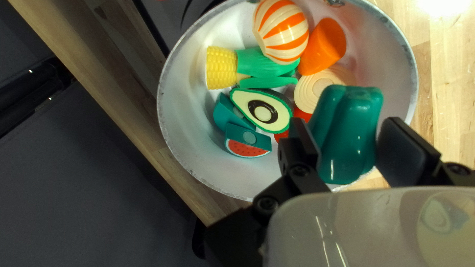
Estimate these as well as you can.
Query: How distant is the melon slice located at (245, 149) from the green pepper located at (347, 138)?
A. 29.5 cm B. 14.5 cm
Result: B. 14.5 cm
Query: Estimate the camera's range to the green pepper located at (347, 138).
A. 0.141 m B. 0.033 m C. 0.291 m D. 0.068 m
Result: A. 0.141 m
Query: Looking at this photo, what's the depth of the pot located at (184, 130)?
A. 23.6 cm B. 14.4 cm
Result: A. 23.6 cm
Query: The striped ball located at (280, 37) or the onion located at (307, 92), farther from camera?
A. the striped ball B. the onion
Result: B. the onion
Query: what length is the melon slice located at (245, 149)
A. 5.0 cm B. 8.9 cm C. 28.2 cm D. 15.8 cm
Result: A. 5.0 cm
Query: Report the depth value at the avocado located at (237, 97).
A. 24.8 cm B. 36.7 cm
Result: A. 24.8 cm
